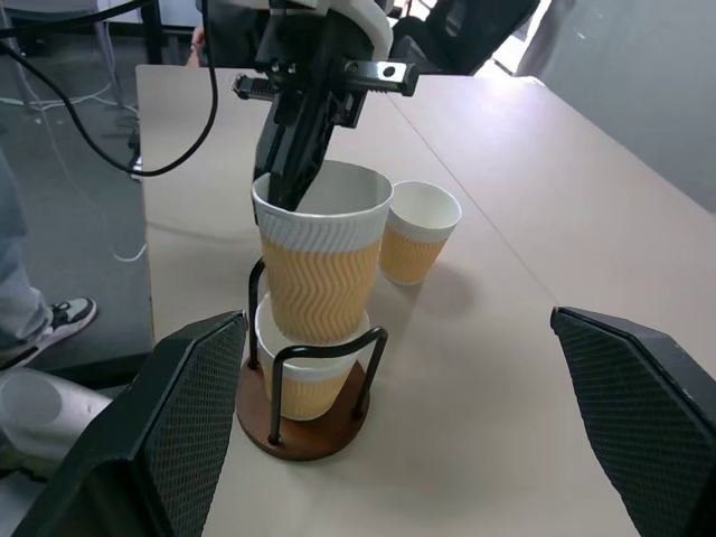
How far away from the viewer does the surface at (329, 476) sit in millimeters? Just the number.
307
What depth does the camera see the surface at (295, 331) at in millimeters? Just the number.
252
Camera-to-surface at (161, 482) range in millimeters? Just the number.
61
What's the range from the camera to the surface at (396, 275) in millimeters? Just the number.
443
